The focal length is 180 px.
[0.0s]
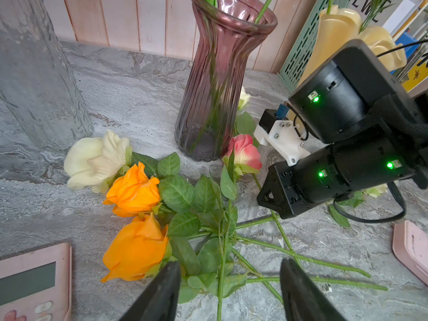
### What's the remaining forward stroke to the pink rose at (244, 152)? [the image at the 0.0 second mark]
8.1 inches

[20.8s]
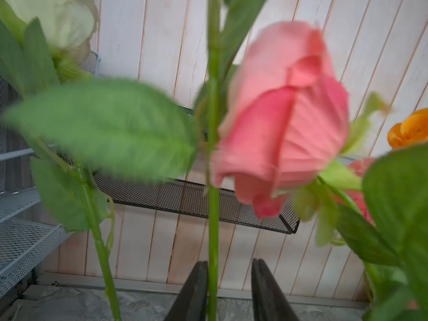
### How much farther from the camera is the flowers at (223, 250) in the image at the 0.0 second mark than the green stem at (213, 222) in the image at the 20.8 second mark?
5.4 inches

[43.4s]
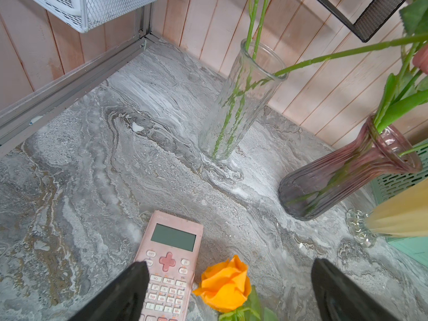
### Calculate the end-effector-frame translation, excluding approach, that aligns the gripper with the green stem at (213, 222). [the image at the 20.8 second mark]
0.3 inches left, then 1.2 inches up

